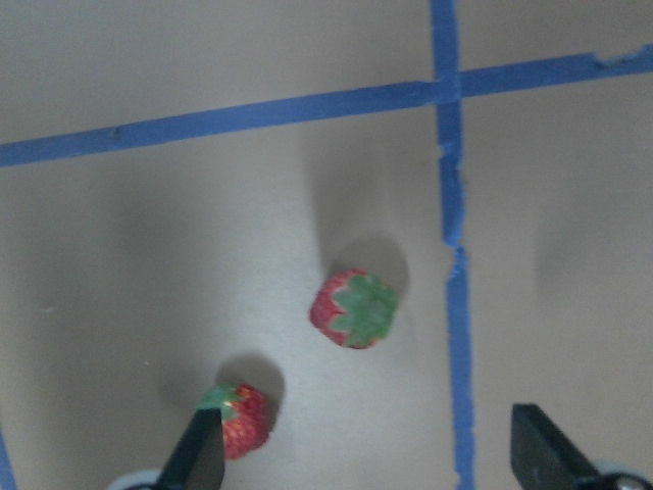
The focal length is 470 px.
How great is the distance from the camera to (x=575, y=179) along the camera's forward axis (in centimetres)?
20.5

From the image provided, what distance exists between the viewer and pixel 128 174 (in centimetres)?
19.7

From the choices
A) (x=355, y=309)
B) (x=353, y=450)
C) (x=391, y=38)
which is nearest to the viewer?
(x=391, y=38)

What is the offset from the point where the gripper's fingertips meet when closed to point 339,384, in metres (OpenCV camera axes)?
(-0.007, 0.009, 0.069)

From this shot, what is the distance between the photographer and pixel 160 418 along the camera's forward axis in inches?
9.10

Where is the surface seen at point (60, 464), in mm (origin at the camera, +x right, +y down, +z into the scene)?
(-134, 110, 236)

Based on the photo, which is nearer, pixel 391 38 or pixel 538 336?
pixel 391 38

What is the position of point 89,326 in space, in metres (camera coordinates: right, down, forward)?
(-0.109, 0.036, 0.216)

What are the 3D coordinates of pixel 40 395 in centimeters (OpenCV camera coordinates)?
(-13.7, 7.1, 22.5)

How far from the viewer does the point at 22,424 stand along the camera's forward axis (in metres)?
0.229

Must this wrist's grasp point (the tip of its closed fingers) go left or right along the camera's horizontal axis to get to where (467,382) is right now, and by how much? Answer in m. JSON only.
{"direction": "right", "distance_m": 0.056}

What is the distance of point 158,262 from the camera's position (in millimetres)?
209

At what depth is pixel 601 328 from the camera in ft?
0.739

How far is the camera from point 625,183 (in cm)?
20.7

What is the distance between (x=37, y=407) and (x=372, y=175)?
19.3 centimetres

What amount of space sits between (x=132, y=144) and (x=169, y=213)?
3.2 cm

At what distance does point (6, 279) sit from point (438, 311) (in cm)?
19.3

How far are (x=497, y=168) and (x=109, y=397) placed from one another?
0.207 meters

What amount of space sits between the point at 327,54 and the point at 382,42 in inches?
0.88

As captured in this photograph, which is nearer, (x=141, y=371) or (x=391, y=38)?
(x=391, y=38)

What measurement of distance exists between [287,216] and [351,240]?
3.0 centimetres

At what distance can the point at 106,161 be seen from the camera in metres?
0.195

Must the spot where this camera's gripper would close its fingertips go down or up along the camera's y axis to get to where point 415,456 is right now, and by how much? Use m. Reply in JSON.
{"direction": "down", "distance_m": 0.050}

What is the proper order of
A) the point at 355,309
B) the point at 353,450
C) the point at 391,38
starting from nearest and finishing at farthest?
the point at 391,38 < the point at 355,309 < the point at 353,450

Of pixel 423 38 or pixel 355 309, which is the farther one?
pixel 355 309

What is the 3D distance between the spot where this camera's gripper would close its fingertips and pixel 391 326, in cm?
6.6

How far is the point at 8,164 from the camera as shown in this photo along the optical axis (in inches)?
7.64
